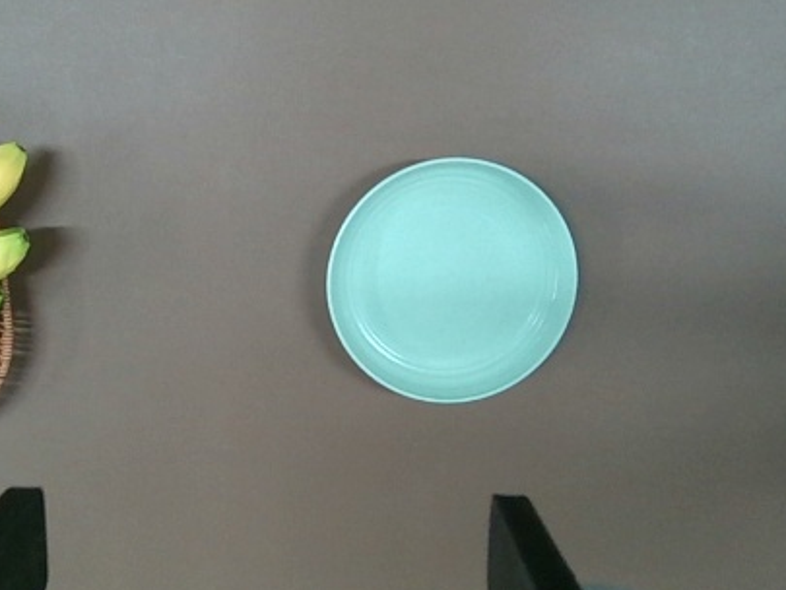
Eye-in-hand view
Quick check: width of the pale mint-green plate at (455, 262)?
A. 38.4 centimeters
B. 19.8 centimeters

B. 19.8 centimeters

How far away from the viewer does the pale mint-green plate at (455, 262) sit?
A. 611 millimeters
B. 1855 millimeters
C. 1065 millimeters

A. 611 millimeters

